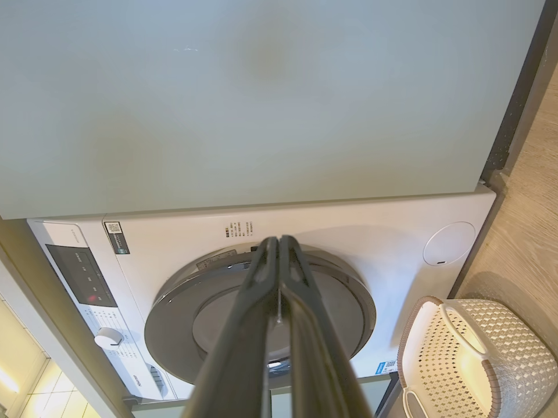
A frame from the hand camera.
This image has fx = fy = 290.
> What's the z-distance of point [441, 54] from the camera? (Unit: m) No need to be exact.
About 0.37 m from the camera.
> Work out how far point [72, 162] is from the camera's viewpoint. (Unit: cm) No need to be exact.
It's 37 cm away.
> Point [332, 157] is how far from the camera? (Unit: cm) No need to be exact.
Close to 43 cm.
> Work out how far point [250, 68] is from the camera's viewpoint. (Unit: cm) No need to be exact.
It's 35 cm away.
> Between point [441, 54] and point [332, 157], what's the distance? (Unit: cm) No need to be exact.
Somewhere around 20 cm.
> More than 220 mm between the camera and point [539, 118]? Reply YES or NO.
YES
